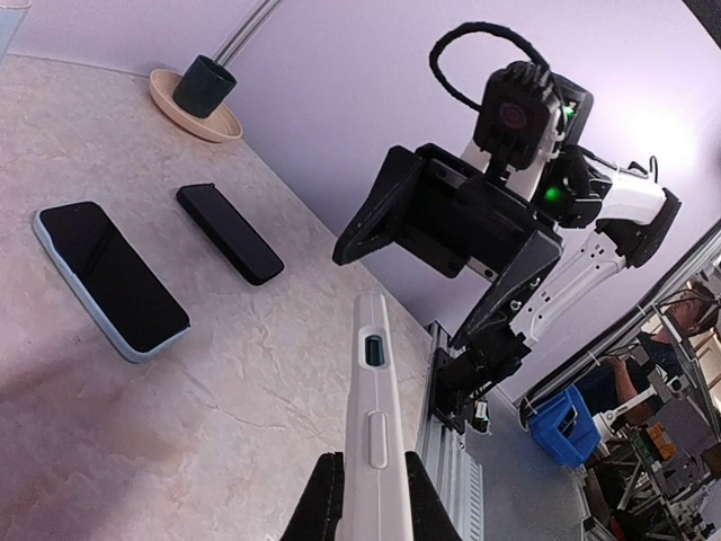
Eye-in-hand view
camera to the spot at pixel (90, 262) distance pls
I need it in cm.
Somewhere near 25.3 cm.
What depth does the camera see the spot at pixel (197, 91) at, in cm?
58.1 cm.
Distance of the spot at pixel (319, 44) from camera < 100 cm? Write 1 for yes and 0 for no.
1
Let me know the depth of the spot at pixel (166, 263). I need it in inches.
I'd say 13.5 in.
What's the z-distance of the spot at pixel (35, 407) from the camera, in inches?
It's 6.4 in away.
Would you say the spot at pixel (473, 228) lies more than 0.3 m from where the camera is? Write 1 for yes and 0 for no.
0
